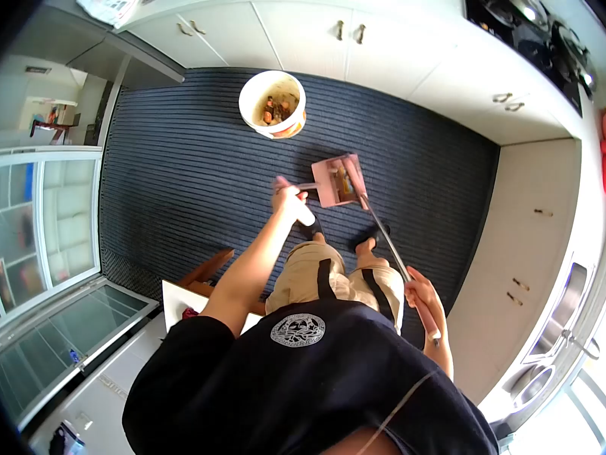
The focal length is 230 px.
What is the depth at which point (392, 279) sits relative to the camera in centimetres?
63.7

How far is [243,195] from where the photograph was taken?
4.468ft

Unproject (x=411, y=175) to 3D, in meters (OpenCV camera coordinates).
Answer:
(0.618, -0.298, 1.208)

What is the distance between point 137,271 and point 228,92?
1.53m

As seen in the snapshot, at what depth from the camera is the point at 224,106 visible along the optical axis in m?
1.25

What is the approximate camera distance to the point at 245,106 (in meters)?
0.96

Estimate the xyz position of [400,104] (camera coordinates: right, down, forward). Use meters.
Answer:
(0.555, -0.723, 1.139)

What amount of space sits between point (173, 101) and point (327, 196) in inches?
49.87

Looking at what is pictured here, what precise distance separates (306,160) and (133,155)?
1.33 m

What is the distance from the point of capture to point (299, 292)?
48.5 cm

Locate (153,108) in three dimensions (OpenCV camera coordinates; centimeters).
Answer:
(-111.1, -87.1, 128.8)

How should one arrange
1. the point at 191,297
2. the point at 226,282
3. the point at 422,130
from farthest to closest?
the point at 422,130
the point at 191,297
the point at 226,282

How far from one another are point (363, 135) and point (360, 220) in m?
0.48

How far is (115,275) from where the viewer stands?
1.59 metres

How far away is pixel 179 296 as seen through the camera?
31.16 inches

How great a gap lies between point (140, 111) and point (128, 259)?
1190 mm

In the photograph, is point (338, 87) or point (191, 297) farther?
point (338, 87)

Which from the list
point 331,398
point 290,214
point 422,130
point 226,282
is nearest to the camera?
point 331,398

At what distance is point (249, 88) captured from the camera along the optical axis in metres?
0.93

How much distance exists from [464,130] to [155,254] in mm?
2256

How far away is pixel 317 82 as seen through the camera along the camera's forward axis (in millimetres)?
1170

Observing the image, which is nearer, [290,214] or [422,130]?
[290,214]

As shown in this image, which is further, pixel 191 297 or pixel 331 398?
pixel 191 297
